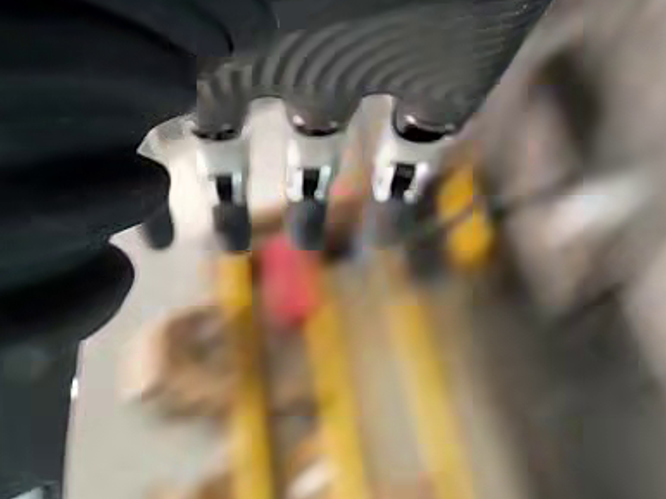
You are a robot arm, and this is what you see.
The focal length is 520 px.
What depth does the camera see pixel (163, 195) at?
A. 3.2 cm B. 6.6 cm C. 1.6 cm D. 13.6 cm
B
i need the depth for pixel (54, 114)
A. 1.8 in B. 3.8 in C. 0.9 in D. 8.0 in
A
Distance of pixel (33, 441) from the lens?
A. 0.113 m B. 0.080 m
B
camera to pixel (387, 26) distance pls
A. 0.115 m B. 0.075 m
B
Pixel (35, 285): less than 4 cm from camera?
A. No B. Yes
A
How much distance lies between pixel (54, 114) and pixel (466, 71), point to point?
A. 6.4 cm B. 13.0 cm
A
